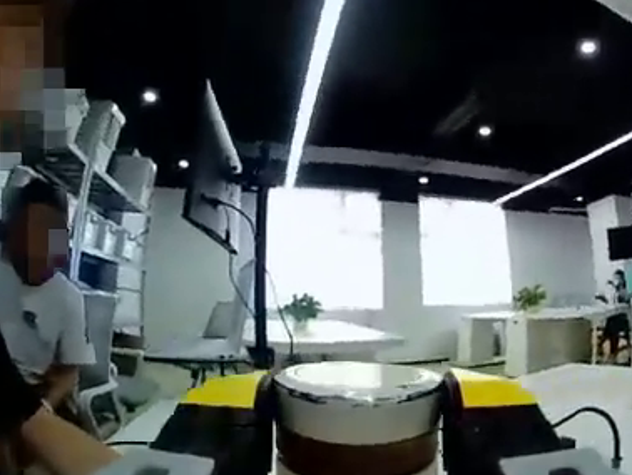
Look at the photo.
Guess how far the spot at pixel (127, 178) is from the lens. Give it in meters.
3.069m.

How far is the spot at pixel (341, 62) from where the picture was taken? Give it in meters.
2.800m.

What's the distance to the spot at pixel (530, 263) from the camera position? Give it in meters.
5.169m.

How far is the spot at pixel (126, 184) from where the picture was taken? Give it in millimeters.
3046mm.

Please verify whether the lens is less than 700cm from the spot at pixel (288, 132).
Yes.

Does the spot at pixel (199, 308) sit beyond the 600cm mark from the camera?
No.

